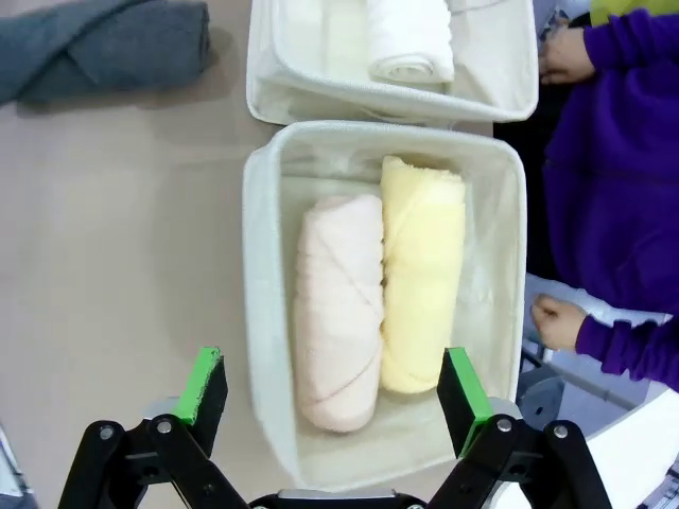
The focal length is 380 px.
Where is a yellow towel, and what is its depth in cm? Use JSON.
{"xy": [421, 270], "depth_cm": 32.6}
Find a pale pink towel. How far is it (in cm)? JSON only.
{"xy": [337, 308], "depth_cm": 32.0}
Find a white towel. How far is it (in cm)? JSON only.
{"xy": [408, 40], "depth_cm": 29.4}
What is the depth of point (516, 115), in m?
0.27
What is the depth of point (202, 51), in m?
0.26
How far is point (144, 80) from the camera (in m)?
0.25
